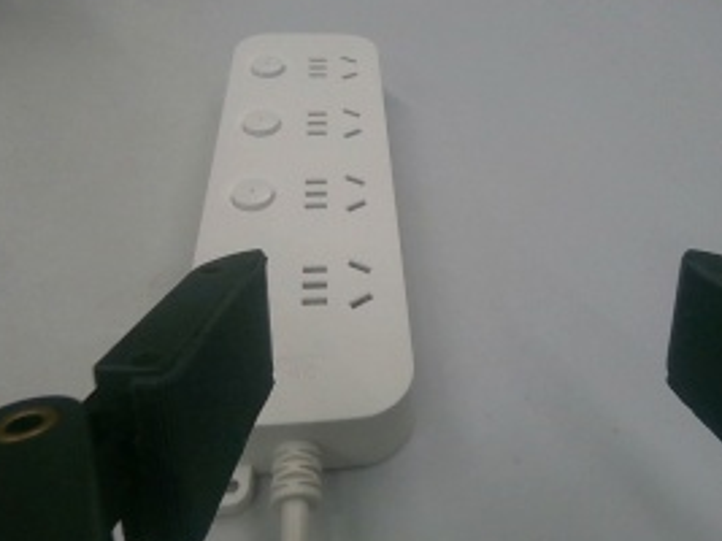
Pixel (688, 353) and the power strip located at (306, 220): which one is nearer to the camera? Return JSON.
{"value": "pixel (688, 353)"}
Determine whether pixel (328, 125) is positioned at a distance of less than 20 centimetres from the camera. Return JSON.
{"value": false}
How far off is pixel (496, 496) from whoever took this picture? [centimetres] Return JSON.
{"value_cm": 17.6}
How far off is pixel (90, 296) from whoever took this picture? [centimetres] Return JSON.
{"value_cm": 22.2}
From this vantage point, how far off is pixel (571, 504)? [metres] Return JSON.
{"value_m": 0.174}
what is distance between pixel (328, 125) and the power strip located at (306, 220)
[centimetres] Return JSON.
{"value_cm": 5.5}
